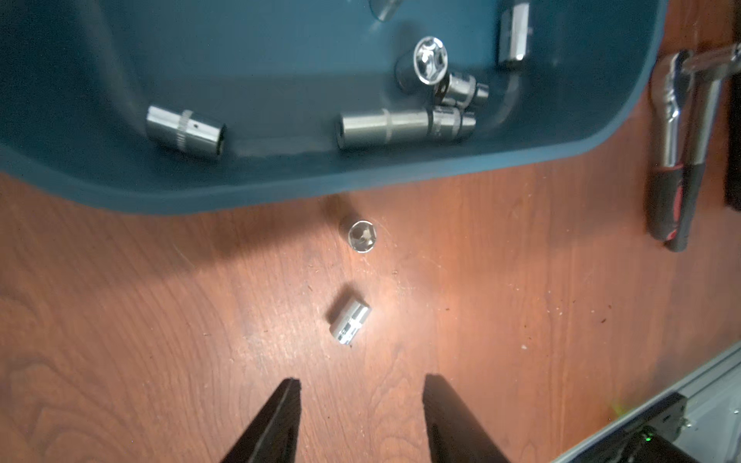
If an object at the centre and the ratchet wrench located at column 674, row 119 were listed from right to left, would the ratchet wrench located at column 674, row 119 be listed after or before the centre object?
Before
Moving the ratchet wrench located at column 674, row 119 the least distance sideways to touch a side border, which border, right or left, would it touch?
Right
